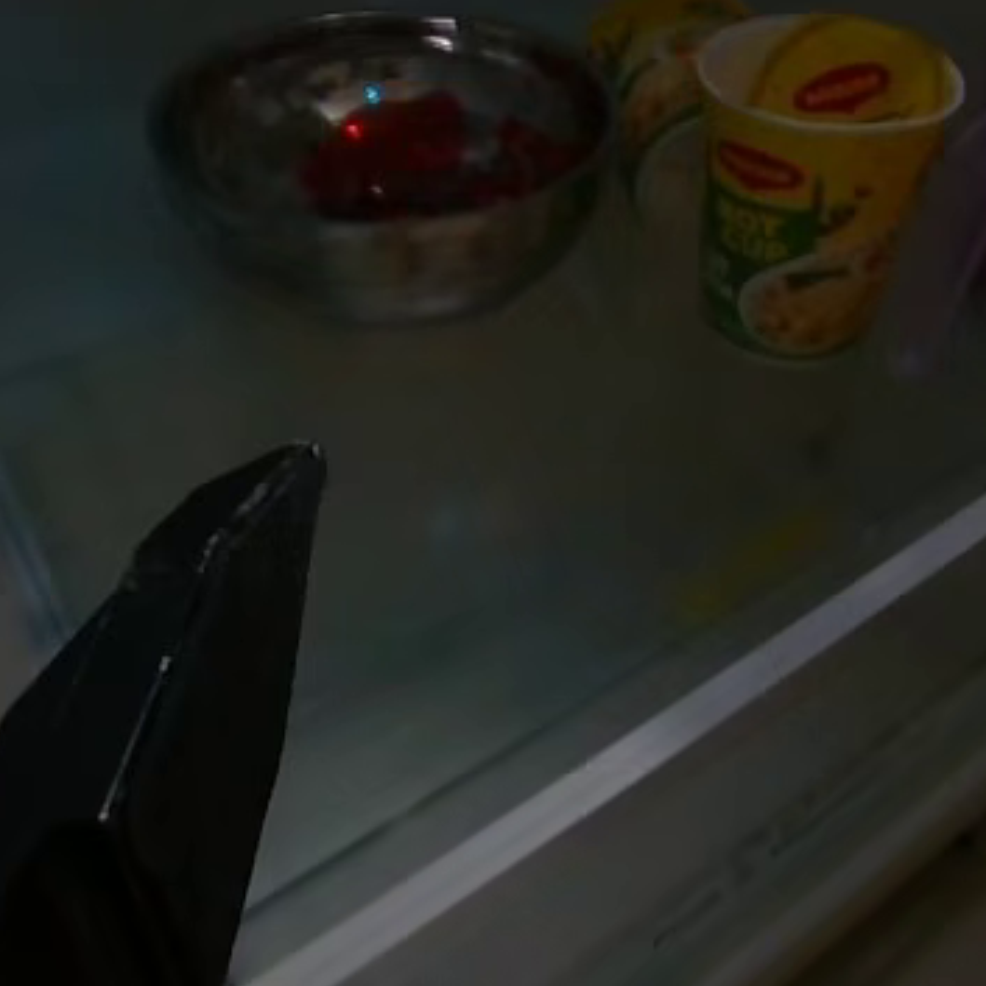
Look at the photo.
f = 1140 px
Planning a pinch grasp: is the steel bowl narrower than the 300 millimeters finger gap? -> yes
